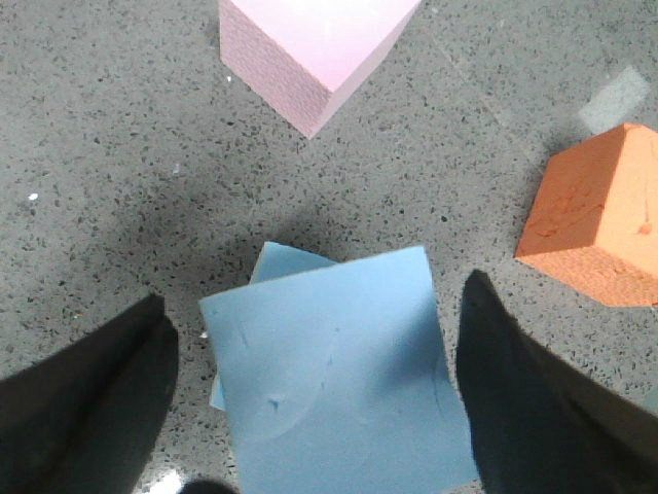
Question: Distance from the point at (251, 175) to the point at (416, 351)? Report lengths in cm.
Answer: 14.5 cm or so.

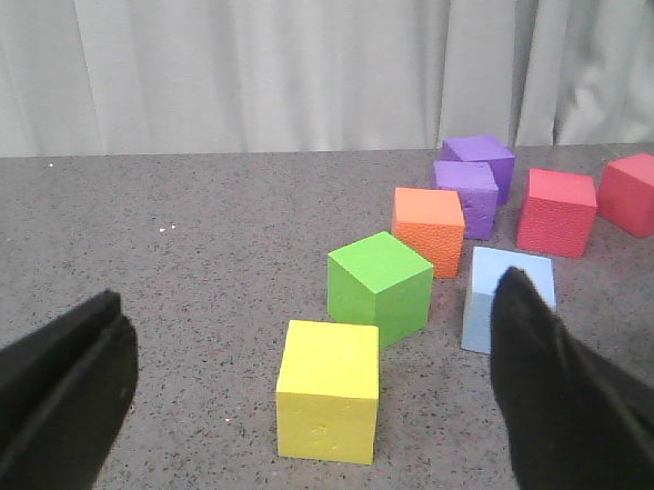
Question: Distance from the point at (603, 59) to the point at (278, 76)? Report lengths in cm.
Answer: 41.7 cm or so.

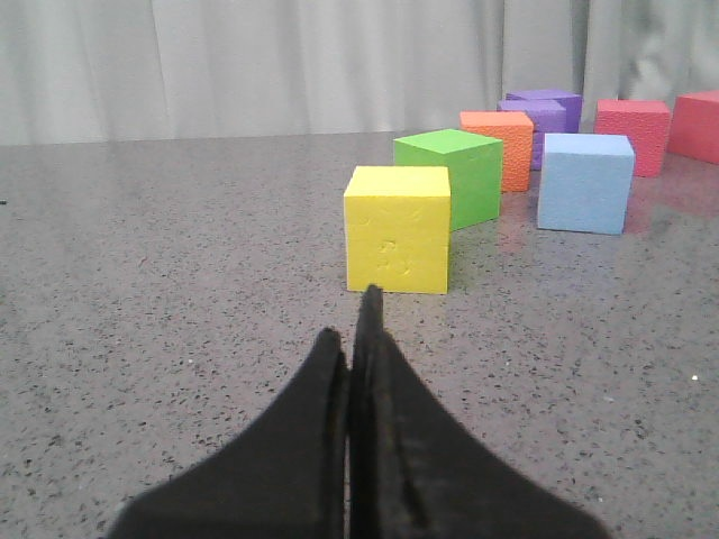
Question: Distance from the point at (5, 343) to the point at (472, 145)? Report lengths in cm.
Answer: 31.7 cm or so.

